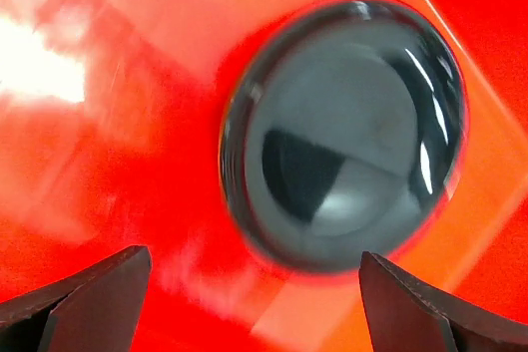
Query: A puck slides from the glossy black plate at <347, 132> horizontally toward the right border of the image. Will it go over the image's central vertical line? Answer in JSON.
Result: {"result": "no"}
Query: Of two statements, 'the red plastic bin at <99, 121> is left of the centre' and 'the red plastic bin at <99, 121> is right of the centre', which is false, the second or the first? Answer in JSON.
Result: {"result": "the second"}
